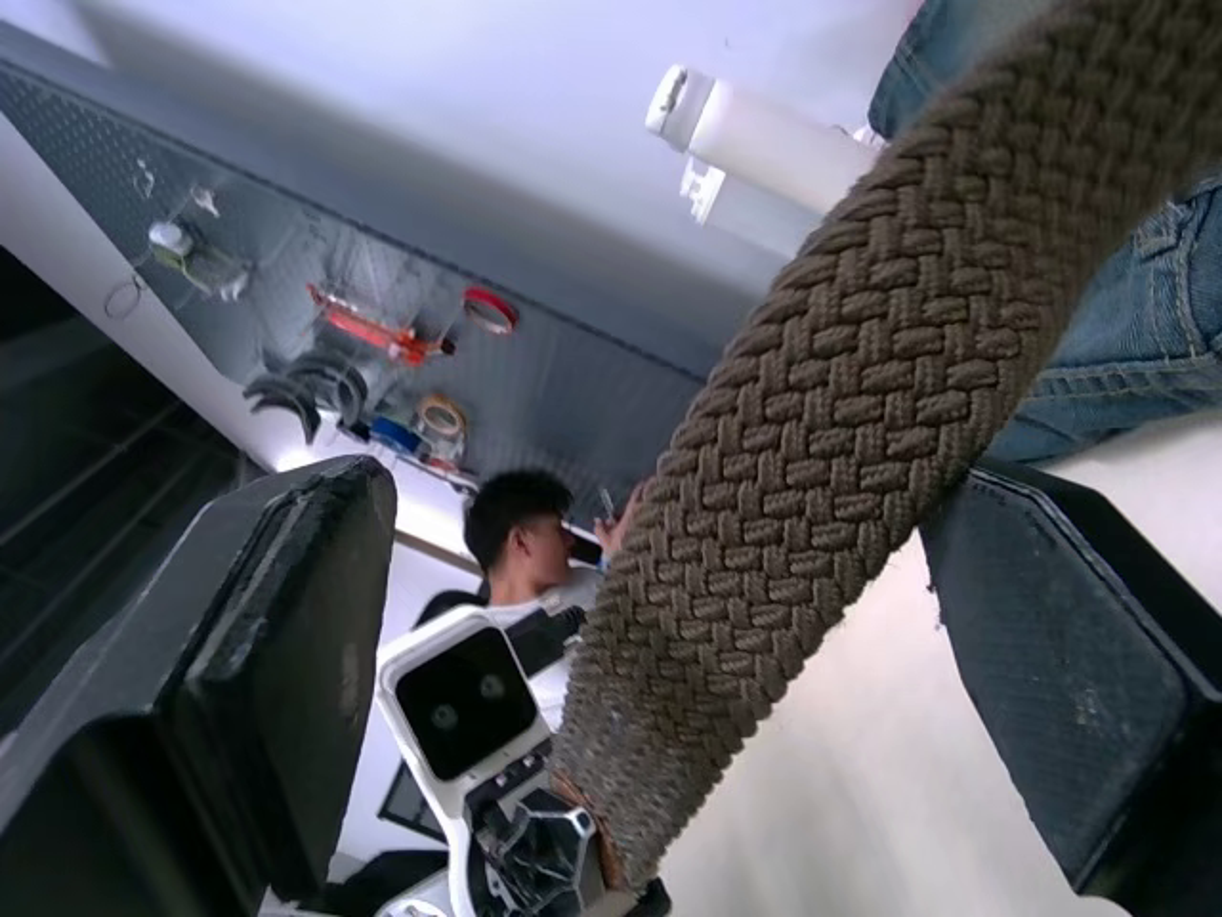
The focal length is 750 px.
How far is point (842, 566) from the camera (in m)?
0.09
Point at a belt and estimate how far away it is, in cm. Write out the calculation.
Position in the image: (841, 421)
Endpoints: (755, 314), (959, 477)
Span in pixels = √((959 − 755)² + (477 − 314)²) = 261 px
True span ≈ 2.9 cm
Depth = focal length × true span ÷ span in pixels = 750 × 2.9 ÷ 261 = 8.3 cm
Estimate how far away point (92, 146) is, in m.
1.02
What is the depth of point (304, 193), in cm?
100.4
